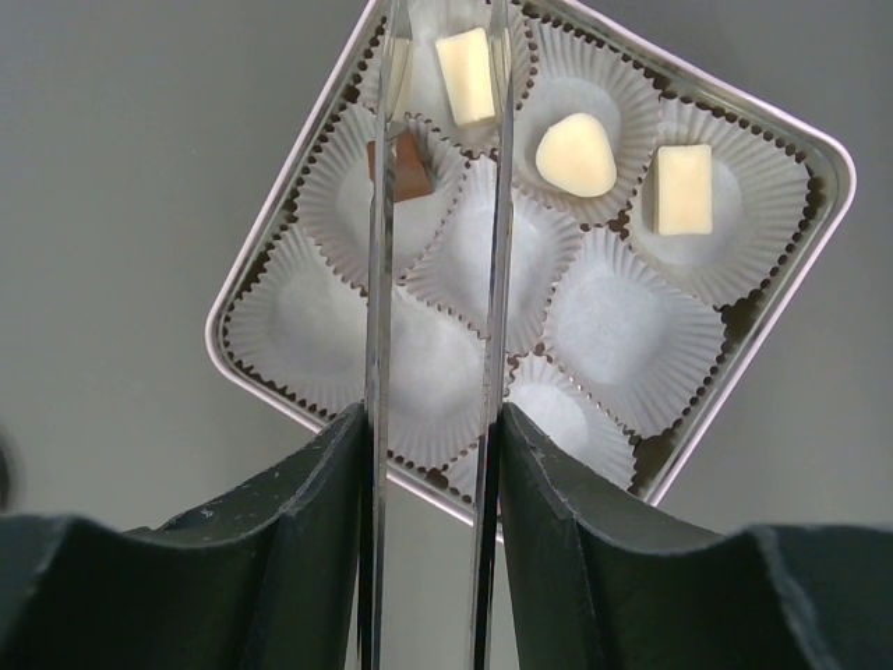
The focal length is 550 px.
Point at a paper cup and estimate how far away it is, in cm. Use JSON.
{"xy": [761, 189], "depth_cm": 21.7}
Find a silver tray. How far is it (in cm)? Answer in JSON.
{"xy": [662, 454], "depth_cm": 21.4}
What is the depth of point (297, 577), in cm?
6.9
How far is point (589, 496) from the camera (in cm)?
8.5
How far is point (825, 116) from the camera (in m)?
0.239
